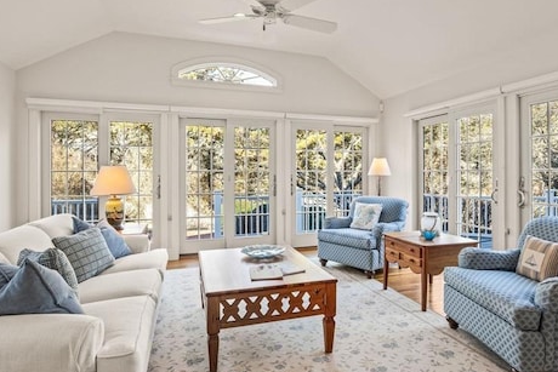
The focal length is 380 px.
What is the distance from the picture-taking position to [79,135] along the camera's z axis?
195 inches

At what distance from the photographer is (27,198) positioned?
4723 millimetres

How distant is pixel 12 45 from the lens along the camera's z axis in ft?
13.3

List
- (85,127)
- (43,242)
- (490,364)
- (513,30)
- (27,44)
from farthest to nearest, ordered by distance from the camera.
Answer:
(85,127) > (27,44) > (513,30) > (43,242) > (490,364)

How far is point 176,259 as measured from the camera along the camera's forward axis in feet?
17.1

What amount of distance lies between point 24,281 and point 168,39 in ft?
13.4

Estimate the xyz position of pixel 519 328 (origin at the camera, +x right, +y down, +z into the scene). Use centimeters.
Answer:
(133, 79, 203)

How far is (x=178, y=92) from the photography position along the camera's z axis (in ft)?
16.9

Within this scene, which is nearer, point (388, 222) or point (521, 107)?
point (521, 107)

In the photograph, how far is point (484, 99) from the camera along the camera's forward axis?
13.4 ft

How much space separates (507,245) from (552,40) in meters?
2.08

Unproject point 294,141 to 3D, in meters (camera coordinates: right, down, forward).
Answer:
(0.24, -0.68, 5.66)

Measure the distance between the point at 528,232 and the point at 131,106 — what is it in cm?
456

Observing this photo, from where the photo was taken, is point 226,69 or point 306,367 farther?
point 226,69

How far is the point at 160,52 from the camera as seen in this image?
508 cm

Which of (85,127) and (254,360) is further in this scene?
(85,127)

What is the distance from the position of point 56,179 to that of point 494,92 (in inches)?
208

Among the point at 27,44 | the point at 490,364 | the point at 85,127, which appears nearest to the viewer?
the point at 490,364

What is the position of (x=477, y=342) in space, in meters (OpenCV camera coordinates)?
(1.40, 1.10, 2.61)

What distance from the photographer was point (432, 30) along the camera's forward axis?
157 inches

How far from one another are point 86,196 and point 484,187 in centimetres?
489

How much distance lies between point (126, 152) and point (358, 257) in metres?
3.27

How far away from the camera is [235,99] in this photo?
17.6 feet
